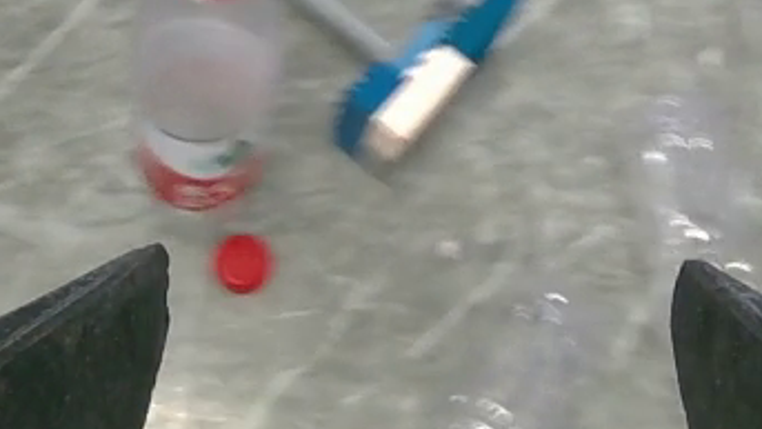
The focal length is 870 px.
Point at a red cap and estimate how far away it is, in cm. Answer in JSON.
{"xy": [243, 254], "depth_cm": 47.4}
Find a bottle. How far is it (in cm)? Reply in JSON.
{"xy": [207, 25], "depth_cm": 31.6}
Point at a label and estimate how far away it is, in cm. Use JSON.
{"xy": [198, 176], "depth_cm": 39.6}
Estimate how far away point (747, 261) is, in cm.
57.4
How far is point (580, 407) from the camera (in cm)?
50.4
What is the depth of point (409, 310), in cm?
49.9
